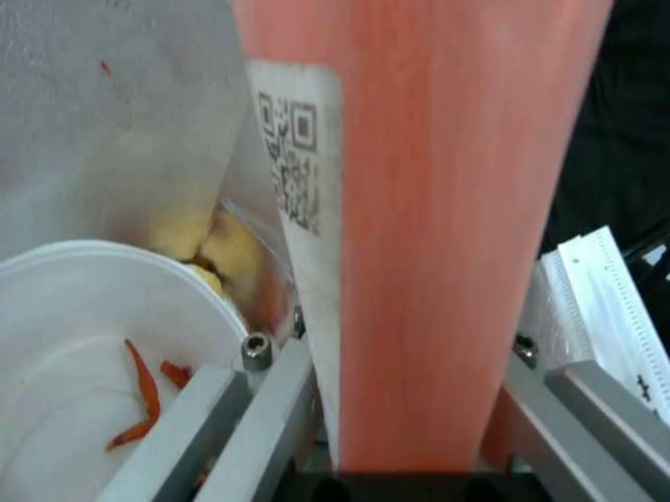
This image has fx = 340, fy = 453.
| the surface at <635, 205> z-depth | 58 cm |
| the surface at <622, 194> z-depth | 58 cm |
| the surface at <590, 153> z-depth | 59 cm |
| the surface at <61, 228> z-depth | 27 cm |
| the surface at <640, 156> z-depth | 55 cm |
